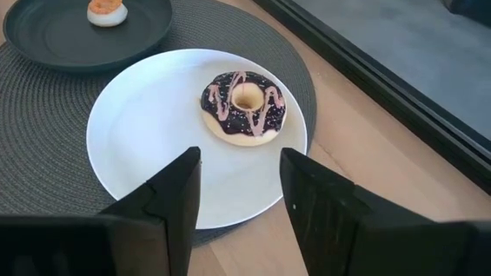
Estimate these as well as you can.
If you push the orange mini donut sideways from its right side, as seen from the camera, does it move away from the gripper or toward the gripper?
away from the gripper
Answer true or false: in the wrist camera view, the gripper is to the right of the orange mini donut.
true
